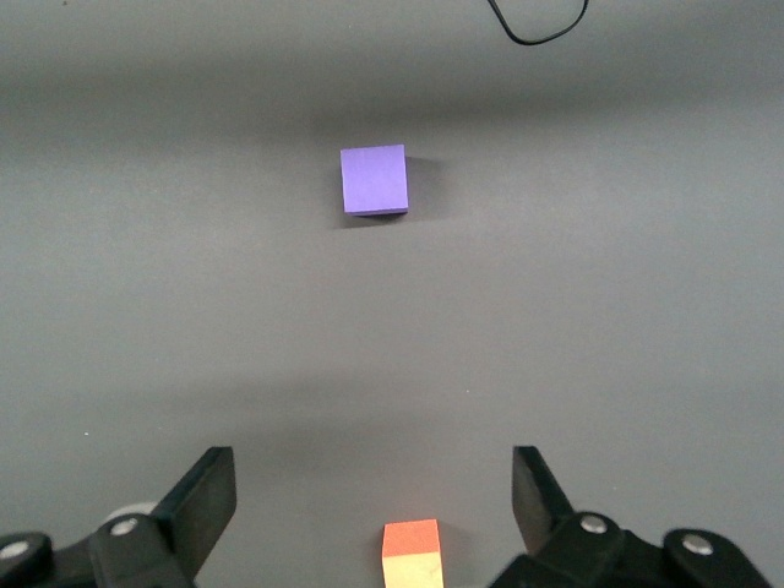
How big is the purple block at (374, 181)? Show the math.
Real size ~ 6.2 cm
Endpoints: (372, 148), (376, 214)
Apparent size = sqrt((376 - 372)**2 + (214 - 148)**2) = 66 px
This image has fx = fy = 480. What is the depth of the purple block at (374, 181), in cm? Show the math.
Distance = focal length * real size / apparent size = 480 * 6.2 / 66 = 45.1 cm
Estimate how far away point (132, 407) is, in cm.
54.3
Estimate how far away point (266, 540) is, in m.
0.553
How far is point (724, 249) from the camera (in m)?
0.500
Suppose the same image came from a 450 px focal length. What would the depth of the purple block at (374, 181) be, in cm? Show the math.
Distance = focal length * real size / apparent size = 450 * 6.2 / 66 = 42.3 cm
